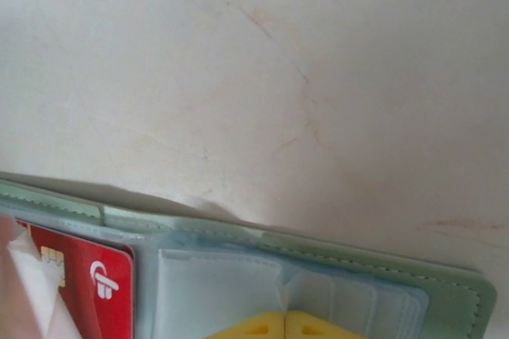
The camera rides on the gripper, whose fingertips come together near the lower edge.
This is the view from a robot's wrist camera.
TCP to the red credit card along tool axis (inches):
0.5
sideways alignment to the red credit card (inches; use signs: + is right):
-2.1
